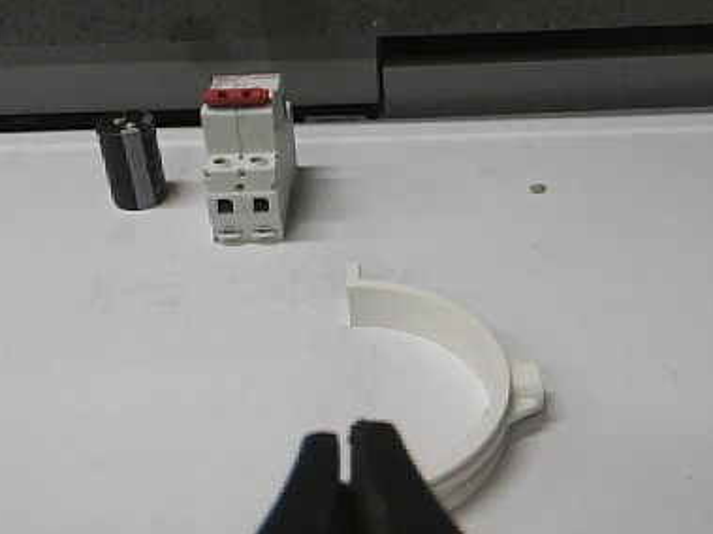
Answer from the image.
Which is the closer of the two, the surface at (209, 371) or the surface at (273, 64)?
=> surface at (209, 371)
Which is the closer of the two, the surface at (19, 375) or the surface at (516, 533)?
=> surface at (516, 533)
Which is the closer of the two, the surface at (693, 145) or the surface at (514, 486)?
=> surface at (514, 486)
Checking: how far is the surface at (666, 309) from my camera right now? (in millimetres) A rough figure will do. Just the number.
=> 396
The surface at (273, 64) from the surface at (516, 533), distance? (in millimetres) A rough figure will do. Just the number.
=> 343
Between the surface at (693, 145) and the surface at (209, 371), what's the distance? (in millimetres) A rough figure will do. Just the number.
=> 303
